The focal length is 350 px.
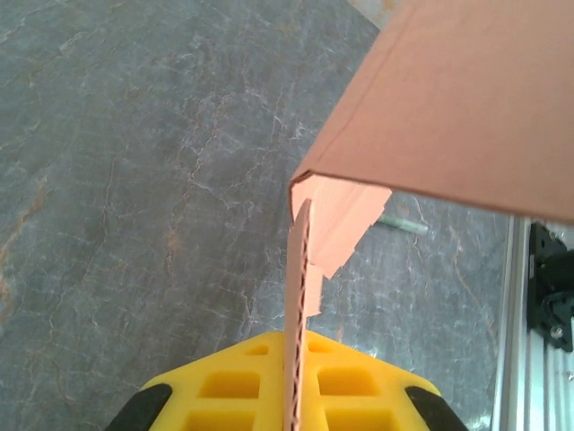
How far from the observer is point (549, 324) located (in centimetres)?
44.7

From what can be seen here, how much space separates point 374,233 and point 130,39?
332 mm

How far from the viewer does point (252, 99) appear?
0.40m

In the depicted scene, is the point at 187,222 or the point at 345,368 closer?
the point at 345,368

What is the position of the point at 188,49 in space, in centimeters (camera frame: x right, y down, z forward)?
(-10.5, -18.7, 39.3)

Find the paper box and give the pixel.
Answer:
[466, 100]

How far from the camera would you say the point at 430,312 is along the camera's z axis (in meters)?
0.38

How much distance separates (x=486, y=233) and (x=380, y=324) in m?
0.26

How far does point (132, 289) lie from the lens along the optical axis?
259 mm

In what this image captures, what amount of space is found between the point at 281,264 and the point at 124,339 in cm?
14.2

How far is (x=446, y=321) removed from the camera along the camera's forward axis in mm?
385

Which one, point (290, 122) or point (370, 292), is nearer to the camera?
point (370, 292)

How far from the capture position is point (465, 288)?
42.2 centimetres

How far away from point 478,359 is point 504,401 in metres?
0.05

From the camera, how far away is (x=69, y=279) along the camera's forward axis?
0.24 metres

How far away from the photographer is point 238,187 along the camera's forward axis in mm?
341

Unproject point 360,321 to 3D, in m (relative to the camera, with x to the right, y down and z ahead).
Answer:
(0.075, 0.100, 0.336)
